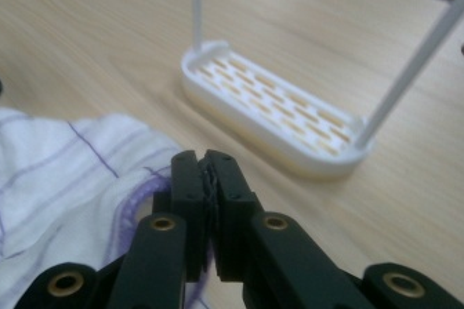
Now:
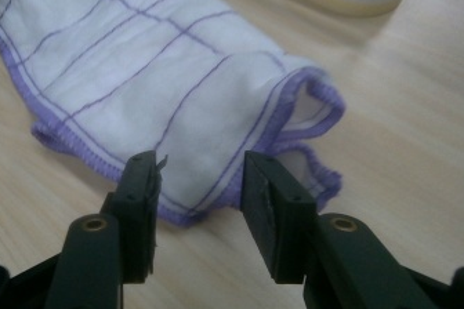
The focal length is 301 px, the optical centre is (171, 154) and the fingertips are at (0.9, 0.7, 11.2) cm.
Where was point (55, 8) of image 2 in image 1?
[32, 146]
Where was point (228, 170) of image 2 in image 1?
out of view
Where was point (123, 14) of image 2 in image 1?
[90, 161]
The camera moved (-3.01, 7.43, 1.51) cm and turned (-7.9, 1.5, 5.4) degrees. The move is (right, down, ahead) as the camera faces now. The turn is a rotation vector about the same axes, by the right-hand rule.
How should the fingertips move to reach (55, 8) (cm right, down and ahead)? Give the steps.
In image 1: (32, 146)
Lens distortion: small
Without the rotation = (32, 146) rotated by (7.9, -1.5, -5.4) degrees = (19, 118)
Disparity in y = 118 − 8 = 110 px
Pixels from centre = 118 − 154 = -36 px
Depth = (focal length × move down − pixels from centre × move ahead) / disparity = (301 × 7.43 − (-36) × 1.51) / 110 = (2236.43 − (-54.36)) / 110 = 2290.79 / 110 = 20.8 cm
Right of the camera = (x − centre x) × depth / focal length = (55 − 171) × 20.8 / 301 = -8.0 cm
Down from the camera = (y − centre y) × depth / focal length = (8 − 154) × 20.8 / 301 = -10.1 cm
From the fingertips = (right, down, depth) − fingertips = (-8.0, -10.1, 20.8) − (0.9, 0.7, 11.2) = (-8.9, -10.8, 9.6) cm
Between the fingers? no
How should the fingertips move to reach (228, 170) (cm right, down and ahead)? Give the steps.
In image 1: out of view, so can't triangulate
Depth ≈ 12.4 cm
Right of the camera = (x − centre x) × depth / focal length = (228 − 171) × 12.4 / 301 = 2.3 cm
Down from the camera = (y − centre y) × depth / focal length = (170 − 154) × 12.4 / 301 = 0.7 cm
From the fingertips = (right, down, depth) − fingertips = (2.3, 0.7, 12.4) − (0.9, 0.7, 11.2) = (1.4, 0.0, 1.2) cm
Between the fingers? maybe
